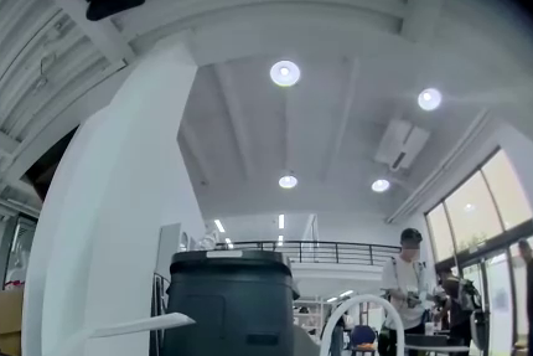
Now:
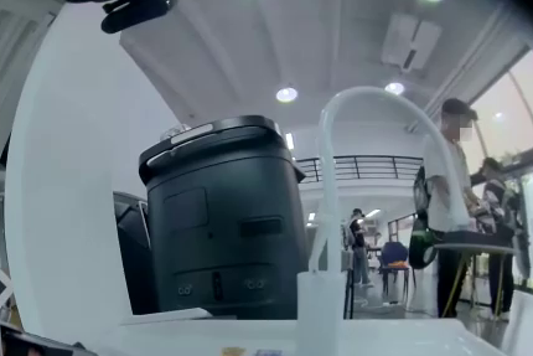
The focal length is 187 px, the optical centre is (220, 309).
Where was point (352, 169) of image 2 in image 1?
[332, 254]
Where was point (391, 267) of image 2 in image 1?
[359, 348]
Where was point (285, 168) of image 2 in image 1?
[286, 292]
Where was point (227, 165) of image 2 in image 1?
[244, 284]
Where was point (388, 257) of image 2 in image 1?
[357, 339]
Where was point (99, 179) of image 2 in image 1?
[144, 276]
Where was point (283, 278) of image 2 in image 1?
out of view
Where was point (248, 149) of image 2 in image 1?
[261, 273]
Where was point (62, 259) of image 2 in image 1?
[109, 349]
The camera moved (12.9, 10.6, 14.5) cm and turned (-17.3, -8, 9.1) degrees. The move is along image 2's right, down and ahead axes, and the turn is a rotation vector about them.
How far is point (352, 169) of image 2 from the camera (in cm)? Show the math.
In image 1: (332, 254)
Lens distortion: too large to triangulate
Depth ≈ 387.5 cm
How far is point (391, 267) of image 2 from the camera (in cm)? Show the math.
In image 1: (359, 348)
Lens distortion: too large to triangulate
Depth ≈ 226.2 cm
